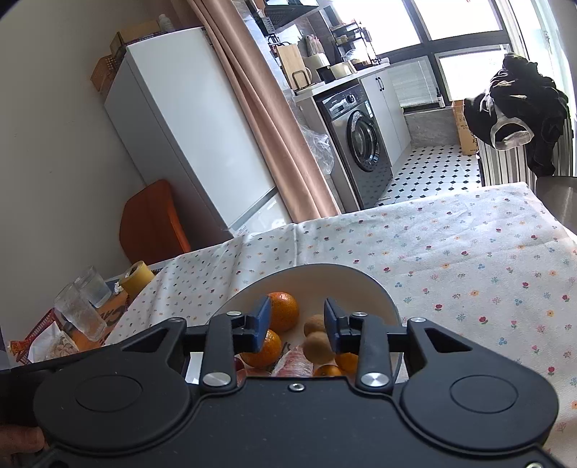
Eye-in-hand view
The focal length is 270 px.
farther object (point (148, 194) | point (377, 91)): point (377, 91)
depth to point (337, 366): 0.184 metres
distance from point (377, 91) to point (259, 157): 1.380 metres
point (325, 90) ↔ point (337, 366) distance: 1.591 metres
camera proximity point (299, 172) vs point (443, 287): point (443, 287)
